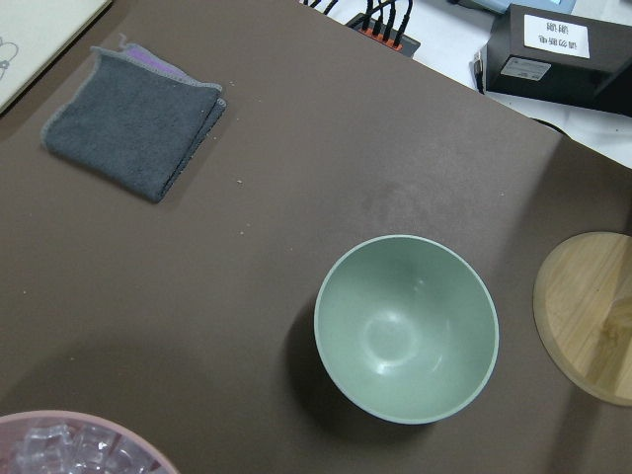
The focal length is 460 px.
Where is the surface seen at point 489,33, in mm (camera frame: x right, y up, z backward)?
(235, 277, -623)

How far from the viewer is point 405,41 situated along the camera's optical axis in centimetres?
57.9

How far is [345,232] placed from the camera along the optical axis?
407 mm

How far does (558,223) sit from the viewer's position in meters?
0.43

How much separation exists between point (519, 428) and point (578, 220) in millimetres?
198

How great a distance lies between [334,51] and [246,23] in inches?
3.81

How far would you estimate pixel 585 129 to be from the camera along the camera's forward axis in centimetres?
58.7

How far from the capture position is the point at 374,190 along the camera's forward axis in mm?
423

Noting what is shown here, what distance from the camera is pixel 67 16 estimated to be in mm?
459

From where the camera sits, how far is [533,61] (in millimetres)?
540

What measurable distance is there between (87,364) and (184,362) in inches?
2.90

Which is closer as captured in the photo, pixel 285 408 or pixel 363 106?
pixel 285 408

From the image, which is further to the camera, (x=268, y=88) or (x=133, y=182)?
(x=268, y=88)

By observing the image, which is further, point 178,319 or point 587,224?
point 587,224

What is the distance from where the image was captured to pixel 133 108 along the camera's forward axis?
422 mm

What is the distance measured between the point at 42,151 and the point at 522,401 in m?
0.47

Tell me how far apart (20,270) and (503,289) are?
1.339 ft

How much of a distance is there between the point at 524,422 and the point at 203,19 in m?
0.48

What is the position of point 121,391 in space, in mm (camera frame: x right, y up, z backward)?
(-150, -119, -349)

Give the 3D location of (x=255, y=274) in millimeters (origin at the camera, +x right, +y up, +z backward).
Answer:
(-53, -33, -388)

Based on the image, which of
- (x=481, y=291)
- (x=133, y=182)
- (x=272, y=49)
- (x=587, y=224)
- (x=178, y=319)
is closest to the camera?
(x=481, y=291)

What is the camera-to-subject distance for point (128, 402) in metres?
0.35

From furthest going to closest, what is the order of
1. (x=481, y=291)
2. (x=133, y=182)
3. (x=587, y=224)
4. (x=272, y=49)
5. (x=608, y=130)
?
(x=608, y=130) > (x=272, y=49) > (x=587, y=224) > (x=133, y=182) > (x=481, y=291)
